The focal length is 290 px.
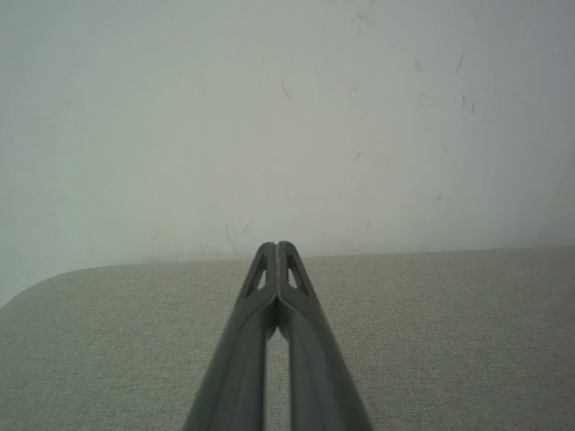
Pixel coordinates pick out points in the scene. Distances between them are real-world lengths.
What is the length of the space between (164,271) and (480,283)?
16.44 inches

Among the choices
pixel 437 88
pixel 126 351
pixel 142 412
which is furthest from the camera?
pixel 437 88

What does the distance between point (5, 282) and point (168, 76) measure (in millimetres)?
598

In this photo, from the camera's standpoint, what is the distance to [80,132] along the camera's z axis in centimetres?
47.3

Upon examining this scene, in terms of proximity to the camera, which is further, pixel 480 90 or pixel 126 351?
pixel 480 90

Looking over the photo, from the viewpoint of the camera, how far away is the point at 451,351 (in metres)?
0.254

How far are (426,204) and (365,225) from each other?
0.388ft

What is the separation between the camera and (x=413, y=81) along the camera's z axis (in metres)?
0.442

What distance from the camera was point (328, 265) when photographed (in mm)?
407

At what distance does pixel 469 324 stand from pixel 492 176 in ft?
1.167

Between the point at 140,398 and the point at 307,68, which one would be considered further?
the point at 307,68

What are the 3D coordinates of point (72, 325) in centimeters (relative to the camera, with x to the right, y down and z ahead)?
(-24.6, 12.6, 33.1)

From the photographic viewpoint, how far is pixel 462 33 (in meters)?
0.410

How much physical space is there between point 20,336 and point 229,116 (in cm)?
38.8

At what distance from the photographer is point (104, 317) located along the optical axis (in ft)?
1.114

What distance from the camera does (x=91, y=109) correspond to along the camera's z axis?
0.456 m

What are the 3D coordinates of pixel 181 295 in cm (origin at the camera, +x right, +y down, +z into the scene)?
(-13.3, 10.1, 37.2)

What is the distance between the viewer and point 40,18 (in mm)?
394

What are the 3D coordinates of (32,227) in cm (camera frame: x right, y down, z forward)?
(-49.8, 2.4, 55.9)

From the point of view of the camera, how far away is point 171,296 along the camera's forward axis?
37.1cm

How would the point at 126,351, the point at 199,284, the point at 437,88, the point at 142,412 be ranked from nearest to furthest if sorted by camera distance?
the point at 142,412
the point at 126,351
the point at 199,284
the point at 437,88

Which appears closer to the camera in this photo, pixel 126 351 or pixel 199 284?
pixel 126 351

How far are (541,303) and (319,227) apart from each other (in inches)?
13.59
